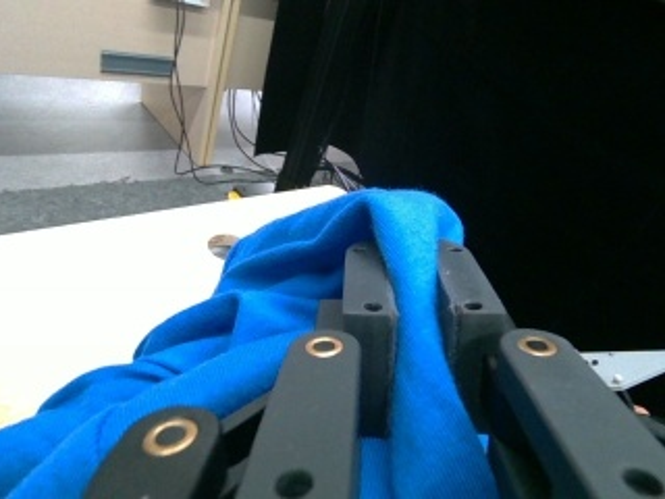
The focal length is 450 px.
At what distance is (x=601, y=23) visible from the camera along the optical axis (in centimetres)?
95.7

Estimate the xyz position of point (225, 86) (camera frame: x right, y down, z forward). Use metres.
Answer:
(-0.383, -0.587, 1.644)

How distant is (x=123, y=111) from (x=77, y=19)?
27.22 inches

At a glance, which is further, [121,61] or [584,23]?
[121,61]

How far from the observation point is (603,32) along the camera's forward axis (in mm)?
958

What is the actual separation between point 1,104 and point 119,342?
5.792 feet

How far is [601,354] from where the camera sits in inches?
13.56

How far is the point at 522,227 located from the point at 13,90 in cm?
192.3

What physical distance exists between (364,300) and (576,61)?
1.171 m

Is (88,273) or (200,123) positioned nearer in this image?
(88,273)

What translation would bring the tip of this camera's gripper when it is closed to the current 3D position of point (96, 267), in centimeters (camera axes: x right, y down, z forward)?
(-23.9, 0.9, 32.7)

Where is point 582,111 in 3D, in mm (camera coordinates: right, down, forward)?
(585, -323, 1017)

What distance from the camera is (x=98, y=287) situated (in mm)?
422

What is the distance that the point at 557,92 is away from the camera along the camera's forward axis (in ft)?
3.462

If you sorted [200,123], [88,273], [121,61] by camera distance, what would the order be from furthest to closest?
[200,123] > [121,61] > [88,273]

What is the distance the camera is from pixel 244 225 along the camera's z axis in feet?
1.859

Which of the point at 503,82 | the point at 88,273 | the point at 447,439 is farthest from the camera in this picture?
the point at 503,82

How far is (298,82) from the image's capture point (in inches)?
60.86

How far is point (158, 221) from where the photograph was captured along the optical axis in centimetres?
52.0

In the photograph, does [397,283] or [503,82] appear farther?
[503,82]

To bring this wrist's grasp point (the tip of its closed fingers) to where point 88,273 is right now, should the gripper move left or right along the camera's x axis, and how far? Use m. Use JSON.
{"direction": "left", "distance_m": 0.243}

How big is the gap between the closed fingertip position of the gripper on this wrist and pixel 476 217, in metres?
1.258

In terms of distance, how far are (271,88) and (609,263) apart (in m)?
1.158

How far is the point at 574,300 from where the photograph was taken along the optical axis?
1111mm

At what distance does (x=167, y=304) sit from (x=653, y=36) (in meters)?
1.059

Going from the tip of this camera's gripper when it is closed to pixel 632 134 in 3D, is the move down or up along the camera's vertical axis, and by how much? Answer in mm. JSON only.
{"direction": "up", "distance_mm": 260}

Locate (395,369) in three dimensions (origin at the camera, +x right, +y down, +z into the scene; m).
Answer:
(0.012, 0.022, 0.082)
